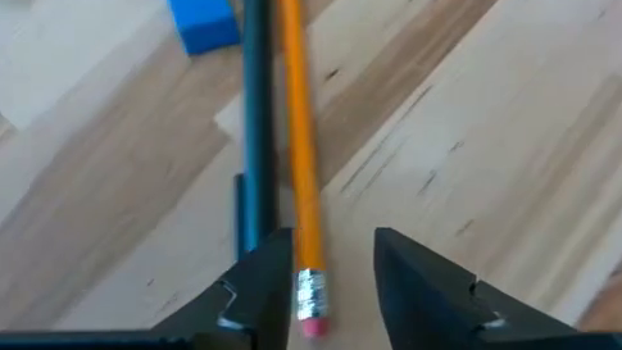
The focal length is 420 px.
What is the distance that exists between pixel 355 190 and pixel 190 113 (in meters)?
0.063

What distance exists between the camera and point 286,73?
0.481 feet

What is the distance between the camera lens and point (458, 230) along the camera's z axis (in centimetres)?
14.0

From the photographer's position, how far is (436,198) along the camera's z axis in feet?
0.465

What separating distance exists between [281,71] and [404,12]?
5.2 cm

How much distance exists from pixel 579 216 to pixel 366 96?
8.4 centimetres

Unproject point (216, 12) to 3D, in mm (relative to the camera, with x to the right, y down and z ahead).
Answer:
(-33, -56, 142)

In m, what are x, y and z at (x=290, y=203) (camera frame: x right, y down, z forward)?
(-0.007, 0.009, 0.138)

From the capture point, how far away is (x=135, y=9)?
0.149m

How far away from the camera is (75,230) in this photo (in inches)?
5.23

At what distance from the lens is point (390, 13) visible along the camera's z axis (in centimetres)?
15.5

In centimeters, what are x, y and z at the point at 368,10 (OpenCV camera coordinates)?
(2.1, -6.1, 15.4)

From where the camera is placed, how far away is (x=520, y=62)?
0.154 metres

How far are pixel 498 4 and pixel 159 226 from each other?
5.79 inches

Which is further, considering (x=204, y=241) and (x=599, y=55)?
(x=599, y=55)

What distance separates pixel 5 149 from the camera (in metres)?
0.137

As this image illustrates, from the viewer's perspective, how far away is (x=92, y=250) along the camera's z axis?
0.433 ft

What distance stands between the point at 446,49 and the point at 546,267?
83 millimetres

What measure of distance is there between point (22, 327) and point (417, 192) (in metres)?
0.133
